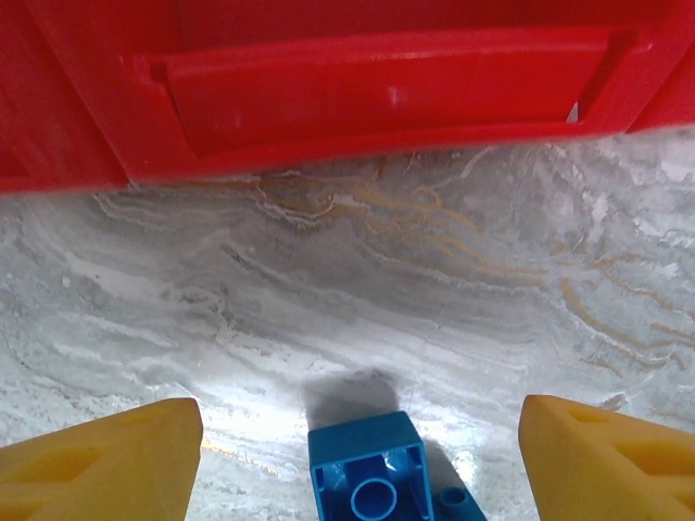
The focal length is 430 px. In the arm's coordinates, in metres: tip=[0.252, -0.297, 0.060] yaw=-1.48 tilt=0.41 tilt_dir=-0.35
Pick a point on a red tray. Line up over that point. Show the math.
Red tray: pixel (380, 76)
Where the gripper would land: (334, 361)
Gap right in the picture ≈ 0.004 m
Gap up in the picture ≈ 0.072 m
Picture right, in the arm's axes = (cos(yaw), sin(yaw)) = (cos(-1.48), sin(-1.48)) = (0.091, -0.996)
Picture up, in the arm's axes = (-sin(yaw), cos(yaw)) = (0.996, 0.091)
Move = gap right × picture right + gap up × picture up = 0.004 × (0.091, -0.996) + 0.072 × (0.996, 0.091) = (0.072, 0.003) m
New position = tip + move = (0.252, -0.297) + (0.072, 0.003) = (0.324, -0.294) m
Length of the move = √(0.072² + 0.003²) = 0.072 m
Lined up before moving (within 0.02 m)? 0.072 ≥ 0.02, so no
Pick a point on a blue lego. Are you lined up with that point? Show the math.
Blue lego: pixel (367, 483)
Where the gripper would land: (334, 361)
Gap right in the picture ≈ 0.007 m
Gap up in the picture ≈ -0.032 m
Picture right, in the arm's axes = (cos(yaw), sin(yaw)) = (cos(-1.48), sin(-1.48)) = (0.091, -0.996)
Picture up, in the arm's axes = (-sin(yaw), cos(yaw)) = (0.996, 0.091)
Move = gap right × picture right + gap up × picture up = 0.007 × (0.091, -0.996) + (-0.032) × (0.996, 0.091) = (-0.031, -0.010) m
New position = tip + move = (0.252, -0.297) + (-0.031, -0.010) = (0.221, -0.307) m
Length of the move = √((-0.031)² + (-0.010)²) = 0.033 m
Lined up (within 0.02 m)? 0.033 ≥ 0.02, so no
